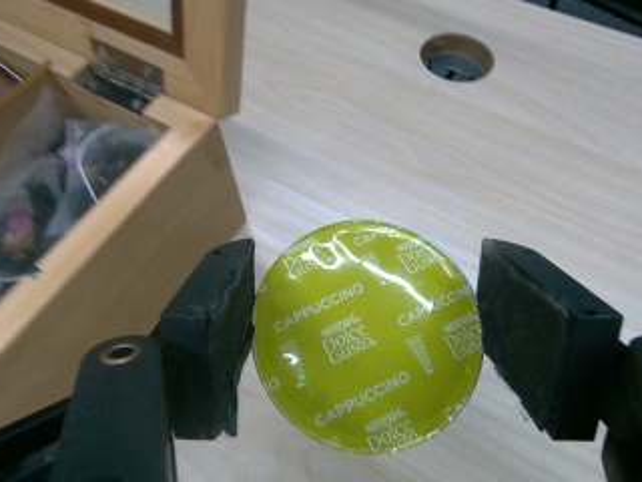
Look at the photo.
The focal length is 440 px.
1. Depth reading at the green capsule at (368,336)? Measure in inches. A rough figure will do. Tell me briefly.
In this image, the depth of the green capsule at (368,336) is roughly 3 inches.
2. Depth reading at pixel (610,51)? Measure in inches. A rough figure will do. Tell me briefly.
In this image, the depth of pixel (610,51) is roughly 12 inches.
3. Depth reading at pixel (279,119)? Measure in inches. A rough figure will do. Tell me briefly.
In this image, the depth of pixel (279,119) is roughly 11 inches.
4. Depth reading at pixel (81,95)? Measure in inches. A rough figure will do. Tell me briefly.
In this image, the depth of pixel (81,95) is roughly 7 inches.
